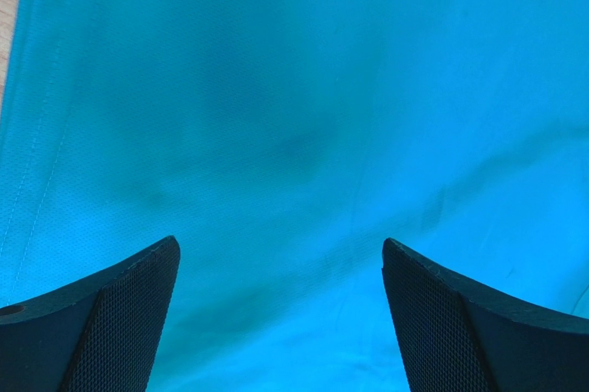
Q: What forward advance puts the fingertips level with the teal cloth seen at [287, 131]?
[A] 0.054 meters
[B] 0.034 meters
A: A
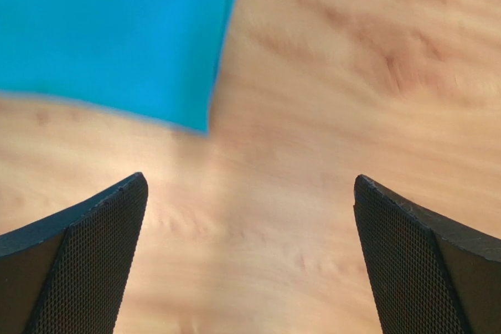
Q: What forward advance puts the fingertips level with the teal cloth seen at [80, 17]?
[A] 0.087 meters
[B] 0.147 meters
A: B
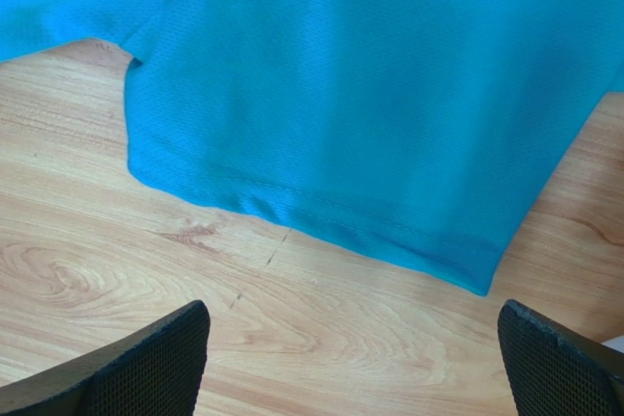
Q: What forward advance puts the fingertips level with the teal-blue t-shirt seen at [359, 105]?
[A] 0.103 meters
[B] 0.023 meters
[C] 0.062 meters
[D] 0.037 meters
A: C
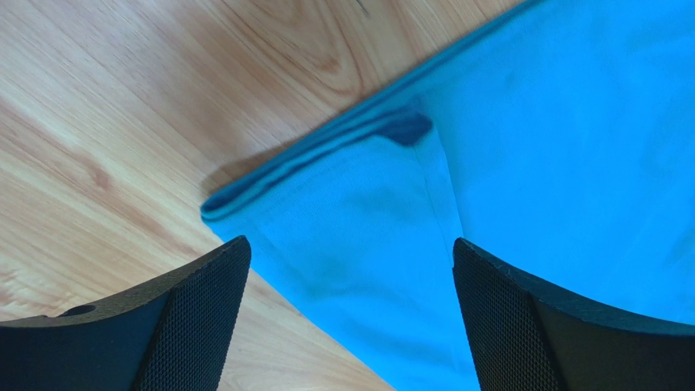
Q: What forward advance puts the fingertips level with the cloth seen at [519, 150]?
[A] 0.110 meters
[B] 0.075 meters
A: B
